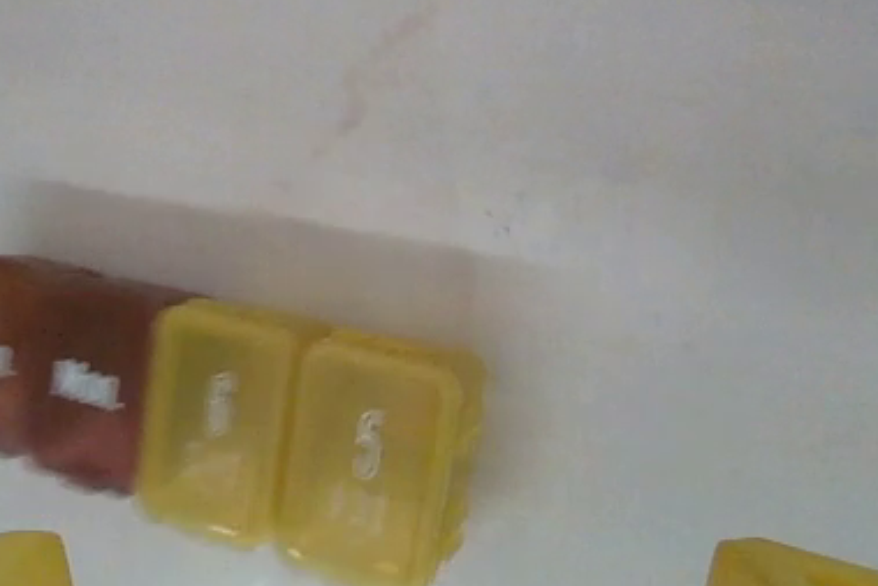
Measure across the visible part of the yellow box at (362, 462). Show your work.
True size ≈ 3.1 cm
Edges: (289, 450), (467, 480)
Size in pixels = sqrt((467 - 289)^2 + (480 - 450)^2) = 181 px
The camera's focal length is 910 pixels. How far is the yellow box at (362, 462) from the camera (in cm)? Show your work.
Distance from the camera = focal length * true size / size in pixels = 910 * 3.1 / 181 = 15.6 cm
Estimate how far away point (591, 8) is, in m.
0.160
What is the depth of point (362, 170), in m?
0.178
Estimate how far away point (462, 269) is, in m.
0.170
